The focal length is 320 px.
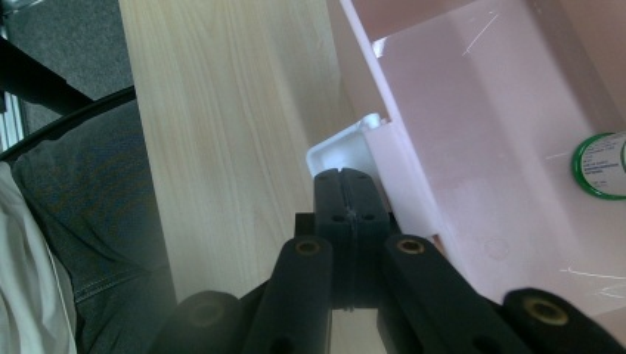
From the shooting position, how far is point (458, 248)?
0.201 meters

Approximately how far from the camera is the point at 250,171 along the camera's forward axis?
8.98 inches

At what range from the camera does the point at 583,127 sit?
0.194m

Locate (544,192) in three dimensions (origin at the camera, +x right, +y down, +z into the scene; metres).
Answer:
(0.142, 0.010, 0.195)

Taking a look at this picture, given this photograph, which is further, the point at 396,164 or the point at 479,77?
the point at 479,77

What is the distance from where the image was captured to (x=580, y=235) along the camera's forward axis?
0.623 feet

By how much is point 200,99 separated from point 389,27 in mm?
144

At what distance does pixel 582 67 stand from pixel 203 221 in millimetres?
267

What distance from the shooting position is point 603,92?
0.194 metres

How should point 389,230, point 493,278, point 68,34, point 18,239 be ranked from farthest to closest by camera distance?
point 68,34 → point 18,239 → point 493,278 → point 389,230

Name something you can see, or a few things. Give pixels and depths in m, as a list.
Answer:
- green-rimmed disc (601, 167): 0.180 m

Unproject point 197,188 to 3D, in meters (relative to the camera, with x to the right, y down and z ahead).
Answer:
(-0.084, 0.008, 0.233)

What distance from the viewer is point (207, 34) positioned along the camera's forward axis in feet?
0.805

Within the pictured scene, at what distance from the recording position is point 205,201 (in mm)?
231

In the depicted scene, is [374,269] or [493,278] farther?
[493,278]

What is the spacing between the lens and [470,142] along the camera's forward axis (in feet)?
0.670

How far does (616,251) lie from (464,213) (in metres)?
0.086

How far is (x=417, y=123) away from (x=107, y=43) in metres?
1.183
